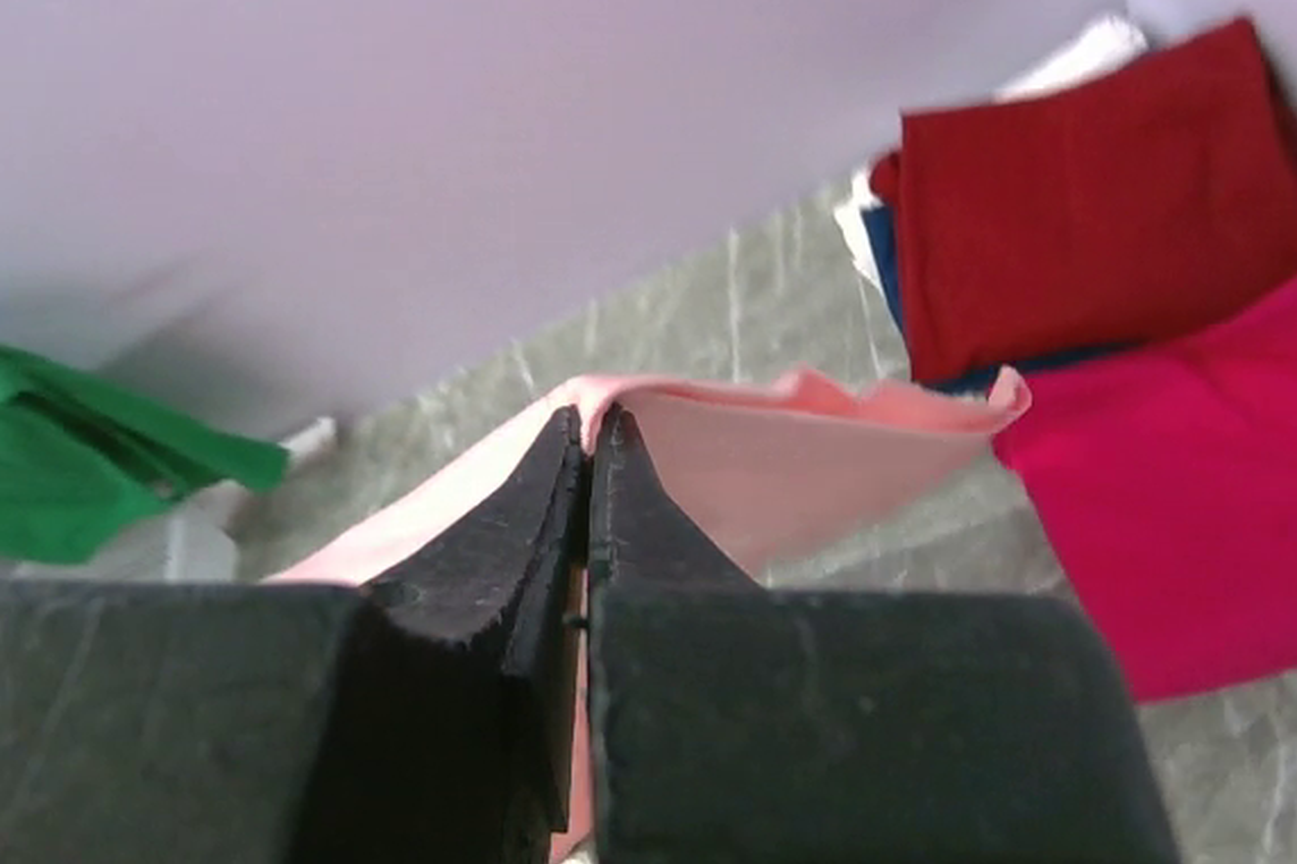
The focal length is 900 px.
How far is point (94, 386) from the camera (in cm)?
72.5
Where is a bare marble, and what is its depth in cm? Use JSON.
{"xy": [776, 300], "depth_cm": 76.6}
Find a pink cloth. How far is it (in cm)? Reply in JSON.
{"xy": [1175, 461], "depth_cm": 52.8}
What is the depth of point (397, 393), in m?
0.937
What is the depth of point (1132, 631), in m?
0.492
